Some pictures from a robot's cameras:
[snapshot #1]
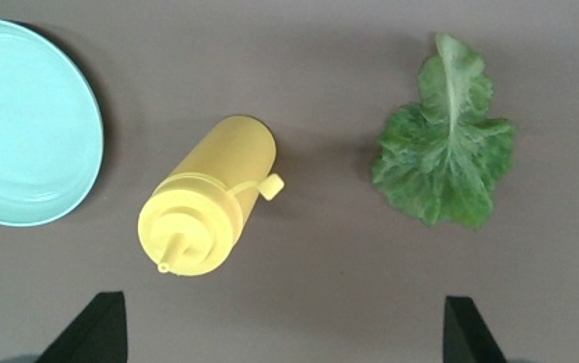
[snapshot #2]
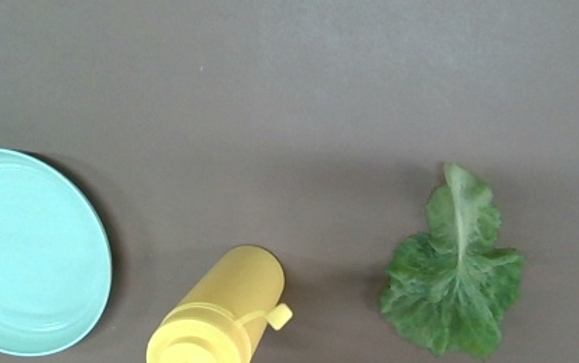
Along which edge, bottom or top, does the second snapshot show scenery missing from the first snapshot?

top

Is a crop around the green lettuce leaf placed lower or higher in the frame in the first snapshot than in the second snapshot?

higher

